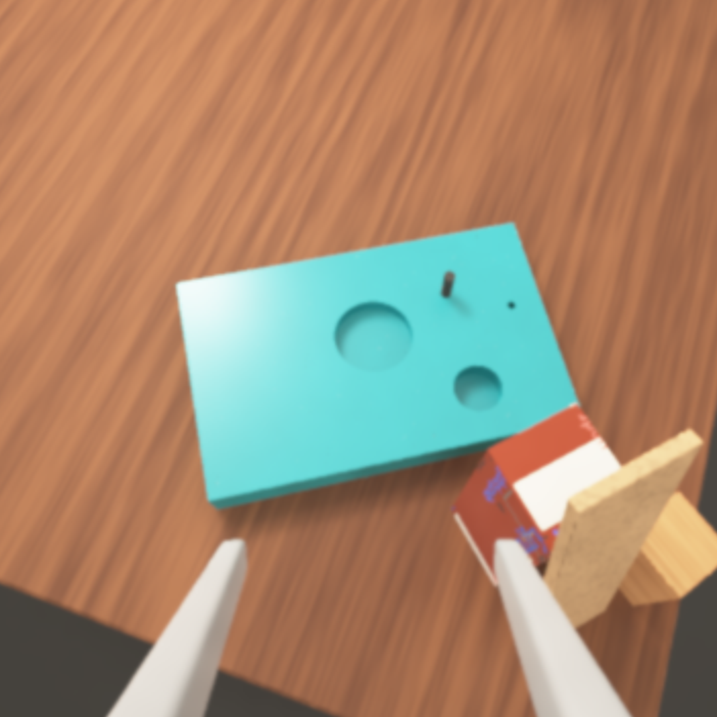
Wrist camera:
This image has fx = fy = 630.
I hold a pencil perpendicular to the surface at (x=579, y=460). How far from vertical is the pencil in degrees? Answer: 0
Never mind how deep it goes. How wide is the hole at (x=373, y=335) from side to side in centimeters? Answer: 4.4
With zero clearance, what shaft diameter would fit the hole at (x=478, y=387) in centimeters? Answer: 2.7
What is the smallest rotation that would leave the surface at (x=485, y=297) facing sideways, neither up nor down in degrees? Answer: 90
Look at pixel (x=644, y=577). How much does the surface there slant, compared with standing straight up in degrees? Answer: 0
